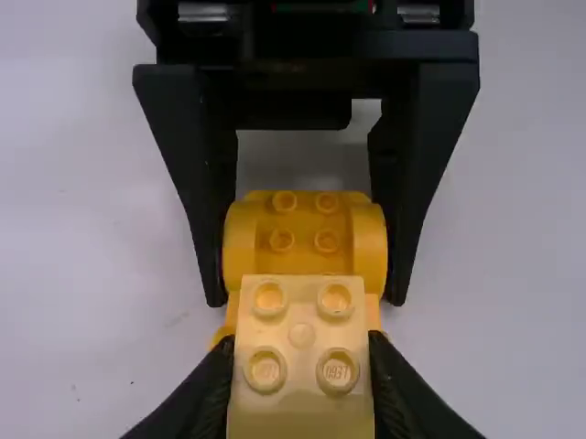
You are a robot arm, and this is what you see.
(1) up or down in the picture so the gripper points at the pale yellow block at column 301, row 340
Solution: Up
